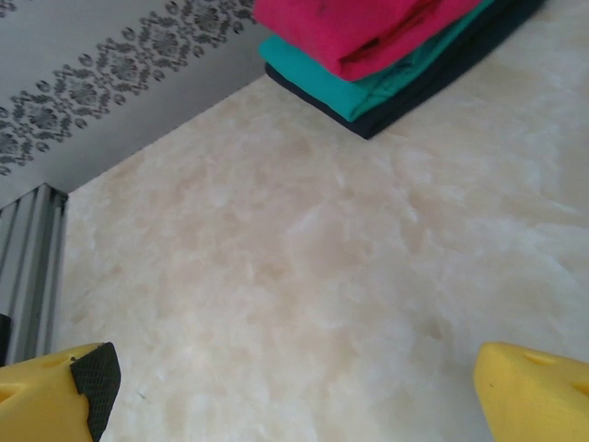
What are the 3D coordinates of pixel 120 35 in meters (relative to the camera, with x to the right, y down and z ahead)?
(-0.204, -0.221, 0.418)

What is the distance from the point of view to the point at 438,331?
7.76 inches

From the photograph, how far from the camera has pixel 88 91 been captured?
44.3cm

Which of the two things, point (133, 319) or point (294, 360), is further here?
point (133, 319)

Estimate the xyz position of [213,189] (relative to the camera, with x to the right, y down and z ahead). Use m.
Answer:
(-0.077, -0.034, 0.346)

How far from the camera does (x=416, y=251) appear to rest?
23.1 centimetres

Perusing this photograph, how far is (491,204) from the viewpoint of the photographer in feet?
0.76

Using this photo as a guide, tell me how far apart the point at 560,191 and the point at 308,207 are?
16.7 centimetres

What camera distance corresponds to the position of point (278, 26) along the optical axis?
0.31 metres

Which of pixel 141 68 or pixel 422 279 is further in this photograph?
pixel 141 68

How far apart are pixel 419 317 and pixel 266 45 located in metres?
0.31

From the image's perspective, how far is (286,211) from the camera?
0.29m

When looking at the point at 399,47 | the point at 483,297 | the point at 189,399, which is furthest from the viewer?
the point at 399,47

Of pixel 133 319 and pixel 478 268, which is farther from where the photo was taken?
pixel 133 319

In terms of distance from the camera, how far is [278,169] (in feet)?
1.08

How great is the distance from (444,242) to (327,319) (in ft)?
0.29

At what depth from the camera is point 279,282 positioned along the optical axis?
25.6 centimetres

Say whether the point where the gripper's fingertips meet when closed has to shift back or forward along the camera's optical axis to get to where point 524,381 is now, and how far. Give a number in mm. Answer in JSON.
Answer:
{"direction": "back", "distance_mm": 18}

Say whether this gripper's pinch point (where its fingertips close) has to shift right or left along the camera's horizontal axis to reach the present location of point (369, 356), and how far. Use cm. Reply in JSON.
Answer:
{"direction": "right", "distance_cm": 4.1}

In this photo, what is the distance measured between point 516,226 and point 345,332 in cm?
12.1

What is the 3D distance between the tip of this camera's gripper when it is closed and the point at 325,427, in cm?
12.1

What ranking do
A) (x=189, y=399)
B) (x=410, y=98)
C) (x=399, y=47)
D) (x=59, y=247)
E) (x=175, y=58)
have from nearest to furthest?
(x=189, y=399) → (x=399, y=47) → (x=410, y=98) → (x=59, y=247) → (x=175, y=58)

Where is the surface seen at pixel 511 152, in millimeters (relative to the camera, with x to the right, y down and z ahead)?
(150, -50, 248)

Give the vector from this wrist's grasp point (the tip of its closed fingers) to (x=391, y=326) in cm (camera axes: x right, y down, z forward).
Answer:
(5.5, 2.3, 11.5)

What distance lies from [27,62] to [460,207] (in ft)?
1.55

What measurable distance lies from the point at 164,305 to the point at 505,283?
23.6 centimetres

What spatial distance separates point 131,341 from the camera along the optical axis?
273 mm
